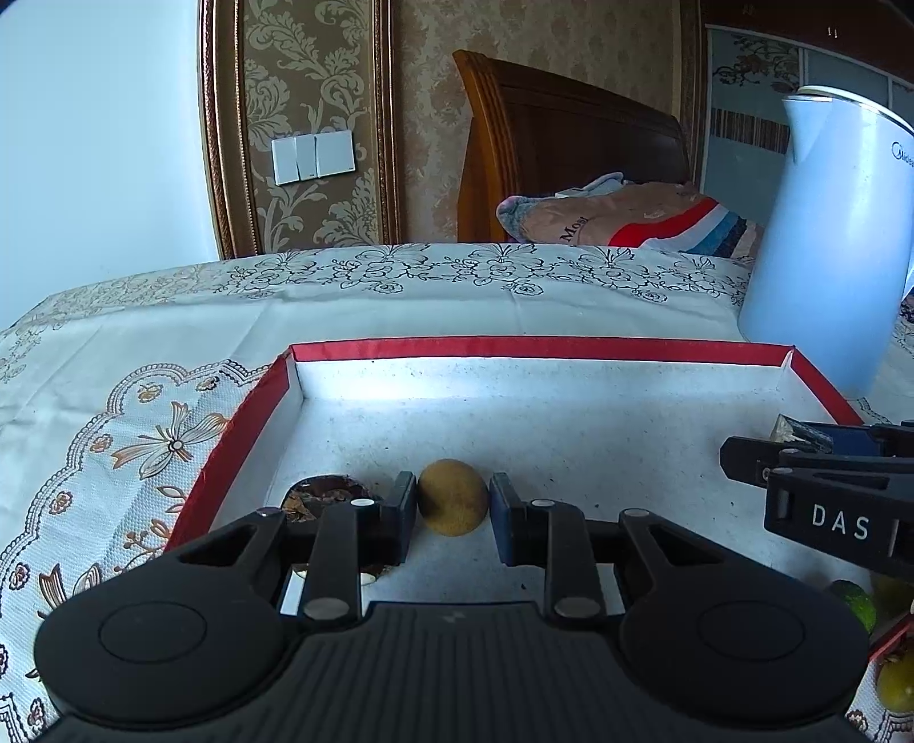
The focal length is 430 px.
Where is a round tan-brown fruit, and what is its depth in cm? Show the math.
Location: (452, 491)
Endpoints: (452, 459), (452, 536)
Span in pixels = 536 - 459 = 77 px
True span ≈ 2.8 cm
Distance from the camera = focal length · true span / span in pixels = 430 · 2.8 / 77 = 15.6 cm
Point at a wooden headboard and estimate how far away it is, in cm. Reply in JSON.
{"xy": [544, 132], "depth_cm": 105.8}
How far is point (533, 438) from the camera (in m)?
0.203
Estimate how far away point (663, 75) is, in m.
1.696
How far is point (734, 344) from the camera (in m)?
0.218
